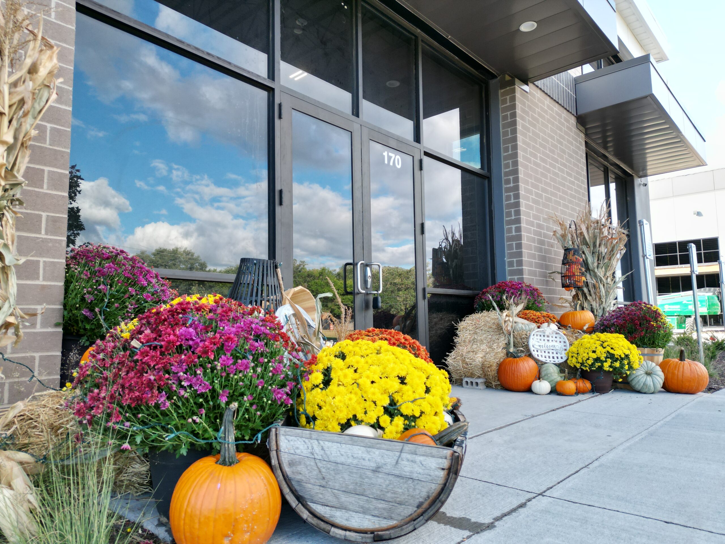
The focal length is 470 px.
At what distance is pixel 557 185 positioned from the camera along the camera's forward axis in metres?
6.60

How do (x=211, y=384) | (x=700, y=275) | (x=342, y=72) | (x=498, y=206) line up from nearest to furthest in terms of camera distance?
(x=211, y=384), (x=342, y=72), (x=498, y=206), (x=700, y=275)

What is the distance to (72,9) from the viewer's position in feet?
8.05

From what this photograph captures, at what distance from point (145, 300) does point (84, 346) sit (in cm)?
36

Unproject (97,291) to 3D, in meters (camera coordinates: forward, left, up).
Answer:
(2.24, 1.25, -0.09)

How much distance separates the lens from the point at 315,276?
150 inches

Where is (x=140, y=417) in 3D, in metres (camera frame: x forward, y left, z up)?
(1.46, 0.68, -0.45)

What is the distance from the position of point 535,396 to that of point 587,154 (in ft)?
18.6

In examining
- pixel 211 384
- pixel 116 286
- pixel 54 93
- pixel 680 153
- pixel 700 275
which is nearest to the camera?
pixel 211 384

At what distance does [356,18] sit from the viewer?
14.5 ft

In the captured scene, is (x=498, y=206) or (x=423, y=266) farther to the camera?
(x=498, y=206)

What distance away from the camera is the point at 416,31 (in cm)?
498

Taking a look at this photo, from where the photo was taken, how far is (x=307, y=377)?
1.71m

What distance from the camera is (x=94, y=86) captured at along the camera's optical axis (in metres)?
2.73

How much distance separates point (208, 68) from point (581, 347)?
367 cm

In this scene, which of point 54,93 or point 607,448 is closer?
point 54,93

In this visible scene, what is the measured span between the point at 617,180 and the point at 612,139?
1920mm

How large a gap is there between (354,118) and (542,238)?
3.17m

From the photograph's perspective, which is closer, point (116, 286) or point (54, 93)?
point (54, 93)

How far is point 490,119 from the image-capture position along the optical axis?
5941 millimetres

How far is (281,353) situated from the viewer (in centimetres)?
168

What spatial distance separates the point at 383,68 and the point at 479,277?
2600 mm

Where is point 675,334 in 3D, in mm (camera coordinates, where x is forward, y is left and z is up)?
(8703, -5738, -1145)
